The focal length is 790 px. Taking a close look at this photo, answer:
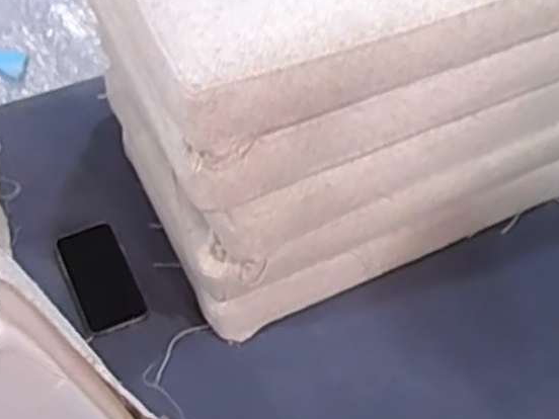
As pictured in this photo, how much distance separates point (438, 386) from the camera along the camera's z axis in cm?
88.9

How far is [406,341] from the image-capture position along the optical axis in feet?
3.059

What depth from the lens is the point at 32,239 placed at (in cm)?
102.3

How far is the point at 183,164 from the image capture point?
683 mm

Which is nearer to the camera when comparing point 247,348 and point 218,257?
point 218,257

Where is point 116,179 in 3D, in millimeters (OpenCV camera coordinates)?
(-230, -42, 1102)

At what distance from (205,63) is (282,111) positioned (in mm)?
79

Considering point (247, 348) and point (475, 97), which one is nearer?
point (475, 97)

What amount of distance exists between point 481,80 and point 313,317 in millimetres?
338

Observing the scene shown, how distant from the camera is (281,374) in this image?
895mm

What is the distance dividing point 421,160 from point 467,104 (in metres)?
0.075

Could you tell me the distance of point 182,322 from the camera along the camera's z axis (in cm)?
94.6

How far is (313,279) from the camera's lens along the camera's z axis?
920 mm

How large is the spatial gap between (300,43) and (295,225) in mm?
226

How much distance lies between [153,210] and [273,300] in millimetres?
243

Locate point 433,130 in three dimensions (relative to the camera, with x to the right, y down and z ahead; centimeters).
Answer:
(14.5, -7.4, 80.5)

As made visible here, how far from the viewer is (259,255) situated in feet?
2.597

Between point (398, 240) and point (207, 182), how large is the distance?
35.3cm

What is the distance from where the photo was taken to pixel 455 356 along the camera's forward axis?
3.017ft

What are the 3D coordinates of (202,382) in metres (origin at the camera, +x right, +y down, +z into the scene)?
(-0.090, 0.199, 0.894)
